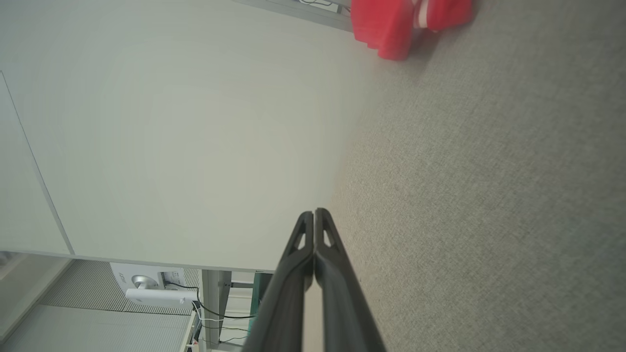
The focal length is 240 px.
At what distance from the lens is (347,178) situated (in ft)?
1.346

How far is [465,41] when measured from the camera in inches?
7.22

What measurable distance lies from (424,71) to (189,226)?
37.05 inches

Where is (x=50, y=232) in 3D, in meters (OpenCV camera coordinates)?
(-0.997, 0.135, 0.874)

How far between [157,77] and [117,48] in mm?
112

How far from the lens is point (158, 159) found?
0.784m

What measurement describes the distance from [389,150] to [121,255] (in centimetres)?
116.0

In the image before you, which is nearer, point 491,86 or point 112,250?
point 491,86

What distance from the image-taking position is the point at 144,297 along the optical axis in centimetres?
123.2

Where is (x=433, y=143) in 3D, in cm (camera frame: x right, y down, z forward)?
(10.2, -4.5, 20.4)

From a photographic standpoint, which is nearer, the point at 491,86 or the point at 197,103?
the point at 491,86

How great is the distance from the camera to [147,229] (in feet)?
3.006

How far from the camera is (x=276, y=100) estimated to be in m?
0.715

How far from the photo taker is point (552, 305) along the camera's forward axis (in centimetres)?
12.0

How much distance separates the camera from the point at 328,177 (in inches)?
33.30

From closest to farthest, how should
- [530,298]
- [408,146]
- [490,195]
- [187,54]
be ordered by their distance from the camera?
1. [530,298]
2. [490,195]
3. [408,146]
4. [187,54]

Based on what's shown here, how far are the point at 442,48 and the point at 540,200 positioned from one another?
0.506ft

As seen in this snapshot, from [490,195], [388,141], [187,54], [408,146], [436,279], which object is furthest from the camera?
[187,54]

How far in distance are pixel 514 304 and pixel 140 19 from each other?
88.3 centimetres

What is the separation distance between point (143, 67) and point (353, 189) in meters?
0.690

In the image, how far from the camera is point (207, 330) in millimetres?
1343

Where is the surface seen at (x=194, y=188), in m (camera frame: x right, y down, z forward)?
(-0.416, -0.027, 0.848)

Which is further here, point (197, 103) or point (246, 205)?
point (246, 205)
